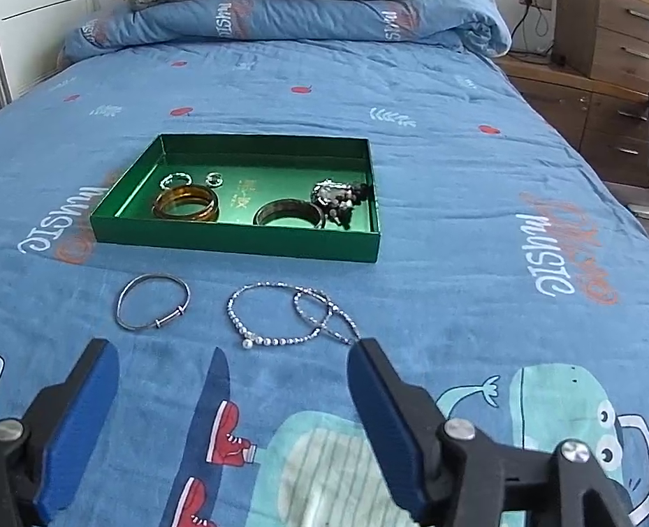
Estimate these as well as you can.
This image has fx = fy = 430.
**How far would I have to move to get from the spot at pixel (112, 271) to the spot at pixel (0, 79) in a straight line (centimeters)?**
148.2

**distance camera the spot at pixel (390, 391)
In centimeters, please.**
9.4

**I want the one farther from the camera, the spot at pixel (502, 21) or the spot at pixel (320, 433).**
spot at pixel (502, 21)

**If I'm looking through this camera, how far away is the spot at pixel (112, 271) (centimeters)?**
39.1

